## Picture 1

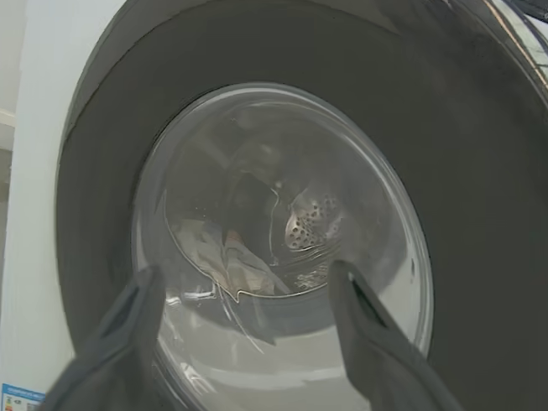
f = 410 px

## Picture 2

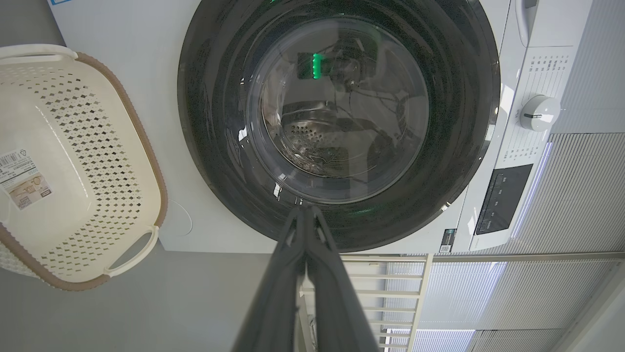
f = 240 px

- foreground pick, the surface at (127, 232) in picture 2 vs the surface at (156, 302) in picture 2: The surface at (127, 232) in picture 2.
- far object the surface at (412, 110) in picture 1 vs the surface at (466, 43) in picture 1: The surface at (412, 110) in picture 1.
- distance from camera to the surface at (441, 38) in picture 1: 178 mm.
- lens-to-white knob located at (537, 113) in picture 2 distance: 312 mm.
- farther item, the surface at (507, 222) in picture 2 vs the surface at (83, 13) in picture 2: The surface at (507, 222) in picture 2.
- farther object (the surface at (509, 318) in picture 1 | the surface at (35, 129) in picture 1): The surface at (35, 129) in picture 1.
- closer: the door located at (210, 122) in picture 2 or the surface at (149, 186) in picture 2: The door located at (210, 122) in picture 2.
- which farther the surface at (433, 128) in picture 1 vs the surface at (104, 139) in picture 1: The surface at (104, 139) in picture 1.
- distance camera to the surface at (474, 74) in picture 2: 291 mm.
